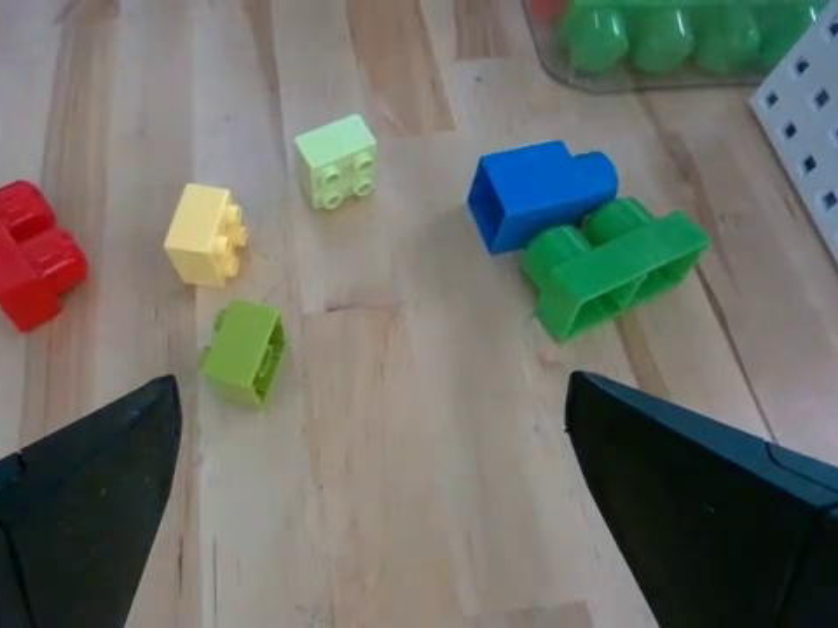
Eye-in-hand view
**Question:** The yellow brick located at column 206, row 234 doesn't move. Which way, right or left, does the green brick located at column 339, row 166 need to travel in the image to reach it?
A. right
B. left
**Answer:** B

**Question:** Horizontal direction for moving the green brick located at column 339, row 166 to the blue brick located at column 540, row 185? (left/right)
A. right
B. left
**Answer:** A

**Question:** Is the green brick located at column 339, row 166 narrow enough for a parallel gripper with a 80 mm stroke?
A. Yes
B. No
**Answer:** A

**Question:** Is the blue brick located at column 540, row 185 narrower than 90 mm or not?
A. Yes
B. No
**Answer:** A

